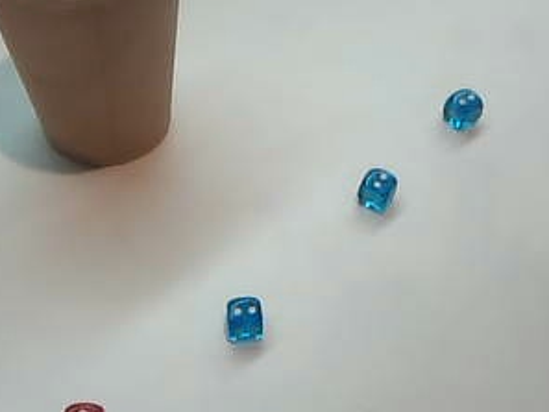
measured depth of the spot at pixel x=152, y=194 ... 31.8 centimeters.
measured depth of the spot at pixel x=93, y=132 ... 30.5 centimeters.
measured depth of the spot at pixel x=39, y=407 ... 26.5 centimeters.
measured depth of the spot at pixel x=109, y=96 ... 28.8 centimeters.
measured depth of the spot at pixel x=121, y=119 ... 30.3 centimeters.
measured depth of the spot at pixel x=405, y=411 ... 27.1 centimeters.
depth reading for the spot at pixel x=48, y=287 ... 29.1 centimeters.
